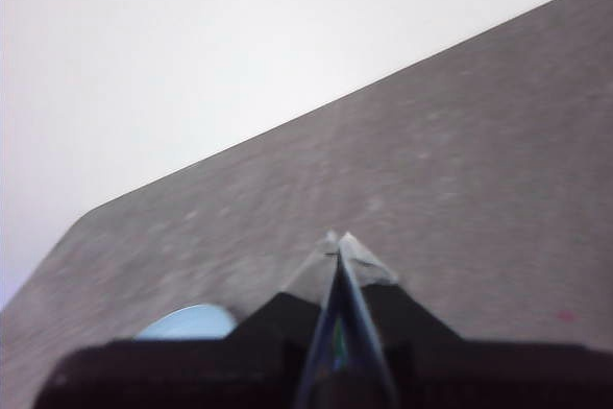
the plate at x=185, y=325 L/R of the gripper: left
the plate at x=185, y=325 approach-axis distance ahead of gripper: 28.9 cm
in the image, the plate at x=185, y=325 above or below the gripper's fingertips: below
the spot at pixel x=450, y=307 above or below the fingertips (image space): below
